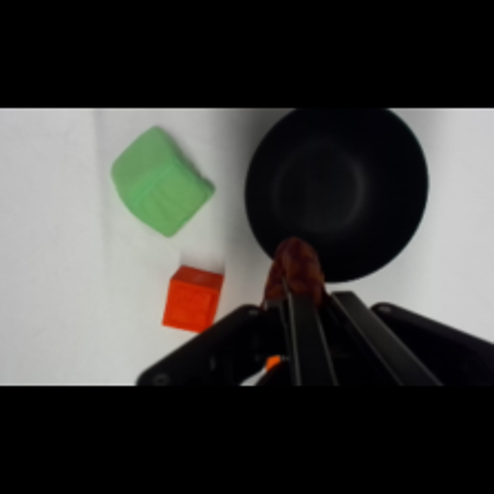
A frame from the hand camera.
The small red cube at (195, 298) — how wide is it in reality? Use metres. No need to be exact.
The true width of the small red cube at (195, 298) is 0.05 metres.
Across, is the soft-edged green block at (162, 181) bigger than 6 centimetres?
Yes.
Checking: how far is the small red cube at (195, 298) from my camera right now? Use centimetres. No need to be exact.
The range from the camera to the small red cube at (195, 298) is 29 centimetres.
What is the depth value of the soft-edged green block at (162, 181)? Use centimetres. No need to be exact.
The soft-edged green block at (162, 181) lies at roughly 28 centimetres from the camera.
